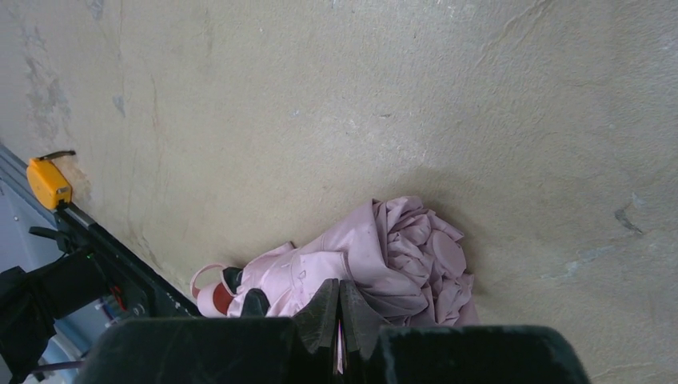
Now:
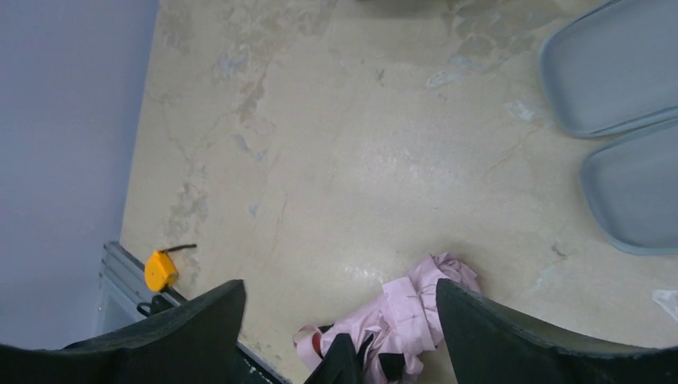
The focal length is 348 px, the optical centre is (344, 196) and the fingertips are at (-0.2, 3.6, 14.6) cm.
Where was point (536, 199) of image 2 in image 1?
[605, 106]
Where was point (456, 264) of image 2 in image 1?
[424, 220]
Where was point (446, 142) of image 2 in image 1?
out of view
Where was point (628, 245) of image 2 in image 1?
out of view
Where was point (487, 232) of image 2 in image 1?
[484, 168]
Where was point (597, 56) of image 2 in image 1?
out of view
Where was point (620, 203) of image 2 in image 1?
out of view
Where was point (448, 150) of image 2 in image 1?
out of view
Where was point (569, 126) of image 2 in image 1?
out of view
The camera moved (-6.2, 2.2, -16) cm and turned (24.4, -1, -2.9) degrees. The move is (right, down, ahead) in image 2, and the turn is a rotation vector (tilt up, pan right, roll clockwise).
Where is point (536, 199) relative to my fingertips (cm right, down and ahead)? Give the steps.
In image 1: (605, 106)
Lens distortion: small
Corrected for the turn = (605, 106) rotated by (-24.4, 1, 2.9) degrees = (612, 270)
Disparity in x = 612 - 536 = 76 px
Pixels from centre = 612 - 344 = 268 px
Depth = (focal length * move right - pixels from centre * move ahead) / disparity = (348 * (-6.2) - 268 * (-16)) / 76 = (-2157.6 - (-4288)) / 76 = 2130.4 / 76 = 28.0 cm
Right of the camera = (x - centre x) * depth / focal length = (536 - 344) * 28.0 / 348 = 15.4 cm
Down from the camera = (y - centre y) * depth / focal length = (199 - 196) * 28.0 / 348 = 0.2 cm
Offset = (right, down, depth) - fingertips = (15.4, 0.2, 28.0) - (-0.2, 3.6, 14.6) = (15.6, -3.4, 13.4) cm
Between the fingers? no
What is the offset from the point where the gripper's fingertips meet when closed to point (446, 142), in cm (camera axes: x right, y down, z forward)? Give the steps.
In image 1: out of view, so can't triangulate
Estimated depth: about 31.8 cm
Right of the camera = (x - centre x) * depth / focal length = (446 - 344) * 31.8 / 348 = 9.3 cm
Down from the camera = (y - centre y) * depth / focal length = (142 - 196) * 31.8 / 348 = -4.9 cm
Offset = (right, down, depth) - fingertips = (9.3, -4.9, 31.8) - (-0.2, 3.6, 14.6) = (9.5, -8.5, 17.2) cm
Between the fingers? no
